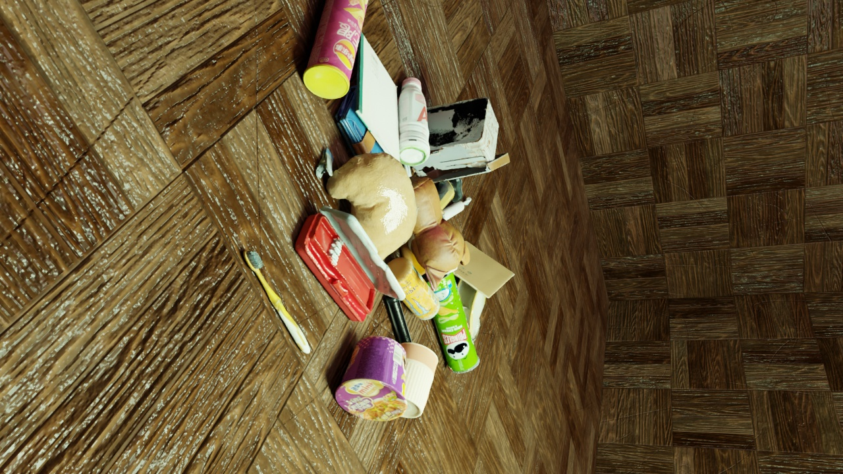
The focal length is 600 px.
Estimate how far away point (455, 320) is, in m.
1.25
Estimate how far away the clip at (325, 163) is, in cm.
95.0
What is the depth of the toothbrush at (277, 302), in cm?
81.7
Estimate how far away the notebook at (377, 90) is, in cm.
109.2
